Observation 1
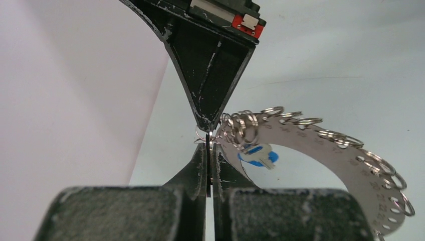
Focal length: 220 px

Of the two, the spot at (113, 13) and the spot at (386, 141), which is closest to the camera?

the spot at (386, 141)

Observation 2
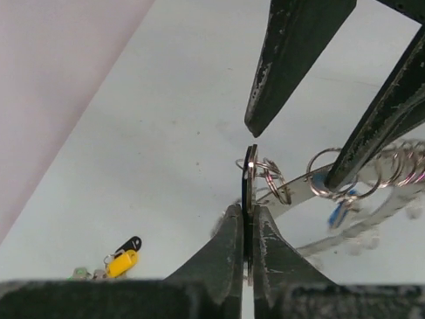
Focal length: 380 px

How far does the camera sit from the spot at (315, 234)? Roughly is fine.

0.41 m

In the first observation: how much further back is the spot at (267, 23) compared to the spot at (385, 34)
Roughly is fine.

0.18 m

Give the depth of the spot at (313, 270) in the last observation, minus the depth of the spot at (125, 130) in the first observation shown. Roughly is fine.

-0.62 m

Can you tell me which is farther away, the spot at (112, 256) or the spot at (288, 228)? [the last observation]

the spot at (112, 256)

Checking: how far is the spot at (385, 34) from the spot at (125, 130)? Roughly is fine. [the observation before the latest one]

0.69 m

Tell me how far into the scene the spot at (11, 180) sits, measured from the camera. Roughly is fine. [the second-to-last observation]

0.50 m

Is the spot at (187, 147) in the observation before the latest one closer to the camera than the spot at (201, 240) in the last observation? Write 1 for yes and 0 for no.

0

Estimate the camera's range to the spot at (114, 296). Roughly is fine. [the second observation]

0.03 m

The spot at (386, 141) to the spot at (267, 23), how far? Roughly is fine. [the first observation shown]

0.37 m

